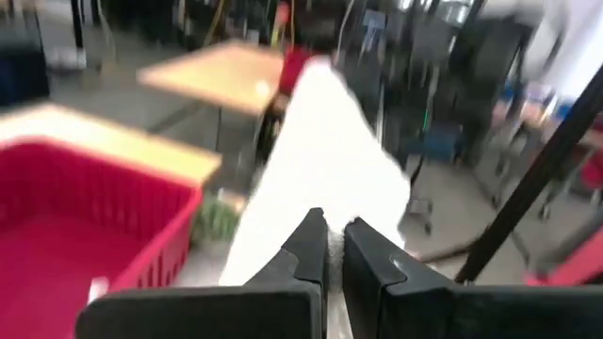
Q: Which is the far one, the spot at (535, 175) or the spot at (98, 27)?
(A) the spot at (98, 27)
(B) the spot at (535, 175)
A: A
Q: Between the spot at (222, 60) and the spot at (243, 27), which is nearer the lens?
(A) the spot at (243, 27)
(B) the spot at (222, 60)
A: B
Q: Less than 500cm from the camera: is that where the spot at (571, 69) is?
(A) No
(B) Yes
A: B
Q: Along the viewing direction, how far away is the spot at (80, 258)?
(A) 67cm
(B) 116cm
(C) 202cm
(D) 39cm
A: A
Q: How far does the camera sit from the spot at (54, 231)?
(A) 185cm
(B) 44cm
(C) 115cm
(D) 71cm
A: D
Q: What's the as-the-crow-flies distance from the spot at (243, 27) to the spot at (98, 27)?
(A) 299cm
(B) 210cm
A: B
Q: The spot at (222, 60) from the spot at (571, 69), distance?
(A) 283cm
(B) 148cm
A: A
